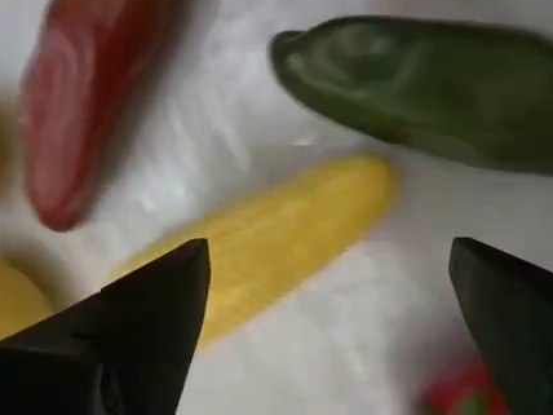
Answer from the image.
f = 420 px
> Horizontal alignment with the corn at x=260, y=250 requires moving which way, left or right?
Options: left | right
left
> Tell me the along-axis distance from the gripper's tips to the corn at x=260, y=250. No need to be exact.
23 mm.
